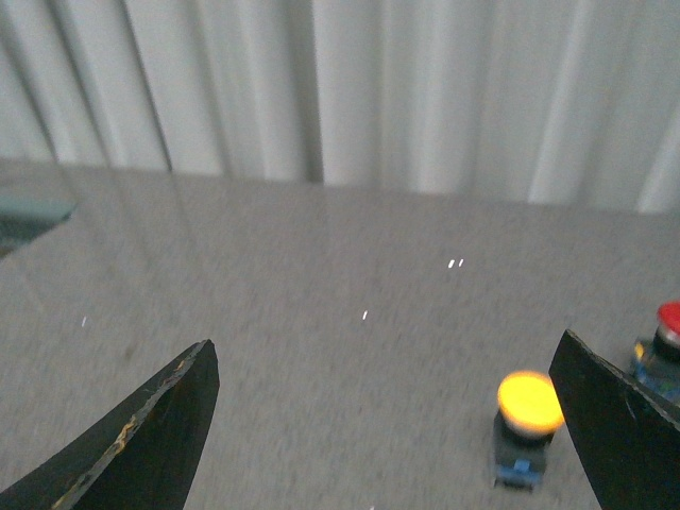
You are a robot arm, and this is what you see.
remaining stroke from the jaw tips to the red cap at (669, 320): 0.140 m
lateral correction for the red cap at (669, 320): right
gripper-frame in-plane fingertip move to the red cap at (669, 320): 0.207 m right; 0.104 m down
